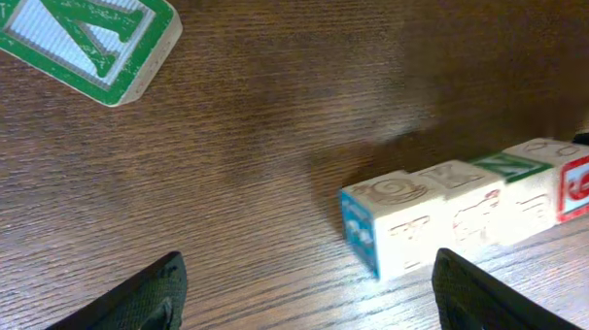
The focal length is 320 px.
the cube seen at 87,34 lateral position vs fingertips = Left 5.2 centimetres.
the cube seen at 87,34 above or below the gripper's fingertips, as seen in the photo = Above.
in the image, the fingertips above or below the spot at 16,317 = Above.
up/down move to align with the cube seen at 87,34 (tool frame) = Up 6.6 centimetres.
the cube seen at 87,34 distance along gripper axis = 0.8 centimetres.
